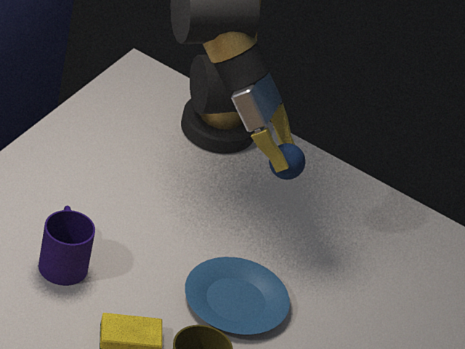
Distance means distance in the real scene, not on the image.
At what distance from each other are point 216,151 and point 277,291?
338 millimetres

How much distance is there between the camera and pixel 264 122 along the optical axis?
7.949 ft

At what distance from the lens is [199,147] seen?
9.064ft

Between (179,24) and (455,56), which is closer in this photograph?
(179,24)

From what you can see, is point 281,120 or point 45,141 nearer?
point 281,120

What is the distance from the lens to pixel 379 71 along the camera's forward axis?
4.251m

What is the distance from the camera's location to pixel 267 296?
251.6 centimetres

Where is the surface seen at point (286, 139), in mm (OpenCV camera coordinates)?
(85, -55, 2516)

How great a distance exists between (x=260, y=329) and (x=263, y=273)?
122 mm

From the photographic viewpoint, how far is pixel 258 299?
2.510 metres

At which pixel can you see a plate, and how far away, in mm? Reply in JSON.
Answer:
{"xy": [237, 295], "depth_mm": 2507}

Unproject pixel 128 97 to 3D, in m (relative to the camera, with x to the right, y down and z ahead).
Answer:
(-0.183, -0.135, 2.829)

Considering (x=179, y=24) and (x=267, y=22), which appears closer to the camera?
(x=179, y=24)

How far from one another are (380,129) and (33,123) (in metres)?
1.239

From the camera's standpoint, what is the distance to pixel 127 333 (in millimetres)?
2374

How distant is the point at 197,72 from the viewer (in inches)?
107.37

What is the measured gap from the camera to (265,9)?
4.364 metres

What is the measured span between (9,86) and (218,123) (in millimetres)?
421
